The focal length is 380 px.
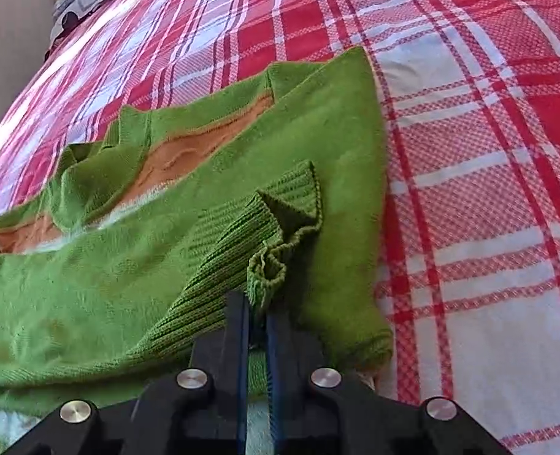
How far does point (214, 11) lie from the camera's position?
38.7 centimetres

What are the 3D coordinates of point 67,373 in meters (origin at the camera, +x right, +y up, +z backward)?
(-0.105, -0.076, -0.159)

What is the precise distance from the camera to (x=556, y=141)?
12.6 cm

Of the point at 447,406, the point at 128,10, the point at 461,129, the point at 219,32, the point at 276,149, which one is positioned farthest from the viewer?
the point at 128,10

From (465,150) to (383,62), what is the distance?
8.7 centimetres

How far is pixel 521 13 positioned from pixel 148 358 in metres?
0.270

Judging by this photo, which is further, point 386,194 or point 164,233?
point 164,233

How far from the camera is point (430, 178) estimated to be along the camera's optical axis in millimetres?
149

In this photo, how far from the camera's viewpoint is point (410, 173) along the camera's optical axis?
156 millimetres

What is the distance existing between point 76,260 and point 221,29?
10.56 inches

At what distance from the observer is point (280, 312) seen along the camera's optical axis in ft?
0.358

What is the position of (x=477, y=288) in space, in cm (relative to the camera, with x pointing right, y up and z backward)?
(6.8, -2.1, -11.5)

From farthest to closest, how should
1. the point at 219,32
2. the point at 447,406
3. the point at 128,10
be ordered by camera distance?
1. the point at 128,10
2. the point at 219,32
3. the point at 447,406

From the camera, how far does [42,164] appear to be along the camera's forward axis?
1.281 feet

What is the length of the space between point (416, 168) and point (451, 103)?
4.3cm

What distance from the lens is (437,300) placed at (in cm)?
12.0

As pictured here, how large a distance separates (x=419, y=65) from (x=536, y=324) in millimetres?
150

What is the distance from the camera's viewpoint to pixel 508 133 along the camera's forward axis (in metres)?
0.140

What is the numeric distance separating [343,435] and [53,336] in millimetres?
186

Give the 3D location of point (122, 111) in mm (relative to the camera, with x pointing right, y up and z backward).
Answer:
(-133, 98, -290)

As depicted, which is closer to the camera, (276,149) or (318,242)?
(318,242)

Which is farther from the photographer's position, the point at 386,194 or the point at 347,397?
the point at 386,194

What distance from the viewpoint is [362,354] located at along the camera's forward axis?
0.107 metres
